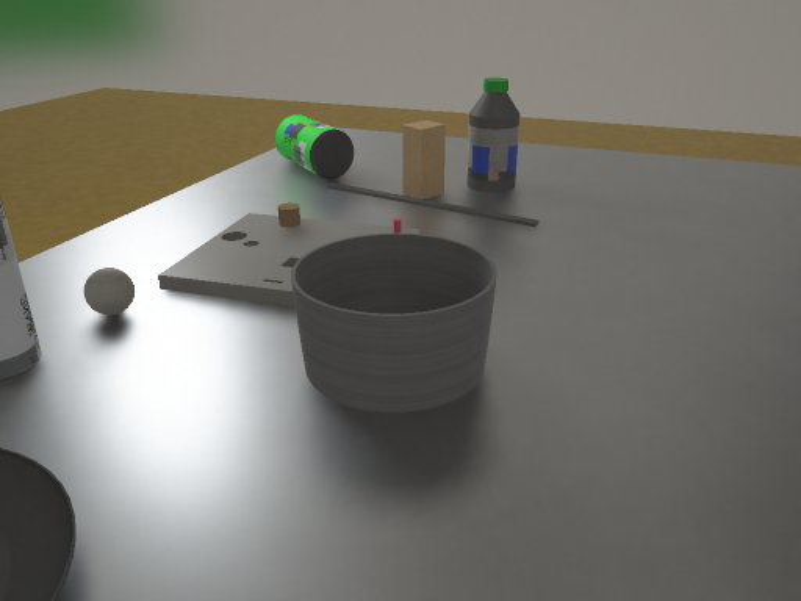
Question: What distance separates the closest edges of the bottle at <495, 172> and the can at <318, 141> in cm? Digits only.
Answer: 15.5

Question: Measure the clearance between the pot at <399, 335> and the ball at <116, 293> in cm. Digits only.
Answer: 16.4

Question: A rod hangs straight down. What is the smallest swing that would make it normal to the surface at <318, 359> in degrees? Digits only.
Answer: 85

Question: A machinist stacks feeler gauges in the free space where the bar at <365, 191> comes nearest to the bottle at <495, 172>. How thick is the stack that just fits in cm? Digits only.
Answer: 7.4

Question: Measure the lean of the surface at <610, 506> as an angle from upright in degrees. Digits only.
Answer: 90

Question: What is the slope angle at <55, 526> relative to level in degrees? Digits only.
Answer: 24

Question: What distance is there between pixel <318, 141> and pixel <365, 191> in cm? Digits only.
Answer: 9.8

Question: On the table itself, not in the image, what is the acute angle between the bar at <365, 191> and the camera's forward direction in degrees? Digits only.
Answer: 58

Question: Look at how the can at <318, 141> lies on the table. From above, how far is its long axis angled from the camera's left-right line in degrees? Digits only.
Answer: 58

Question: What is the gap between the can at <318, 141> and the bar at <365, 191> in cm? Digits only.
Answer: 2.3

